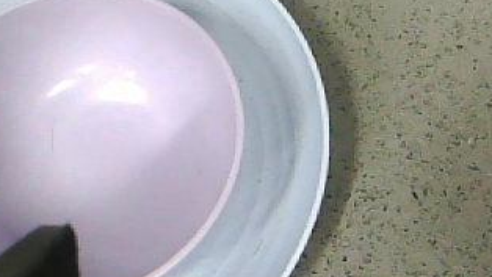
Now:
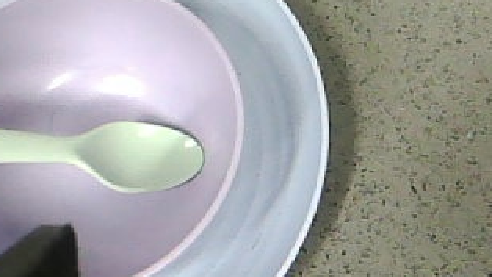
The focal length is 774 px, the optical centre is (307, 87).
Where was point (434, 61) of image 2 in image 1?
[435, 67]
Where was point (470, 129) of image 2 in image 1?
[471, 134]
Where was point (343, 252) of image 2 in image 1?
[345, 258]
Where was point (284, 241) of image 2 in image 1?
[285, 247]
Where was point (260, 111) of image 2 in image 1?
[261, 117]
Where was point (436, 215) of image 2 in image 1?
[437, 220]
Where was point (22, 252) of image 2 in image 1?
on the gripper
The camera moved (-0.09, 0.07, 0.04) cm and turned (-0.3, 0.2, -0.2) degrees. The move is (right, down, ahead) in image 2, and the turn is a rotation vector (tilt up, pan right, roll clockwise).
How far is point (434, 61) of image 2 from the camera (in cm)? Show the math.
Same point in image 1: (435, 67)
Lens distortion: small
With the camera's turn undone = (435, 67) rotated by (0.3, -0.2, 0.2) degrees = (432, 63)
Disparity in x = 432 - 434 = -2 px, too small to triangulate
Depth ≈ 37.0 cm
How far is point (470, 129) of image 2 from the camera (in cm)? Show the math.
Same point in image 1: (471, 134)
Lens distortion: small
With the camera's turn undone = (471, 134) rotated by (0.3, -0.2, 0.2) degrees = (468, 130)
Disparity in x = 468 - 470 = -2 px, too small to triangulate
Depth ≈ 35.4 cm
